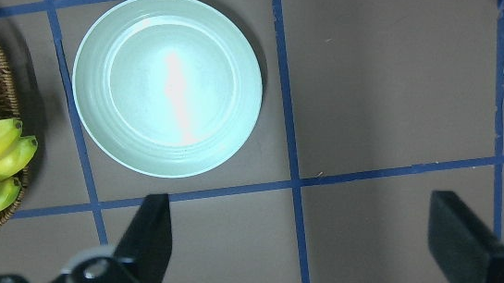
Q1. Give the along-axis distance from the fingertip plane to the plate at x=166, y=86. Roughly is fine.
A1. Estimated 12 inches.

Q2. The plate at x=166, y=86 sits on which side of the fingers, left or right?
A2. For the plate at x=166, y=86, it's left.

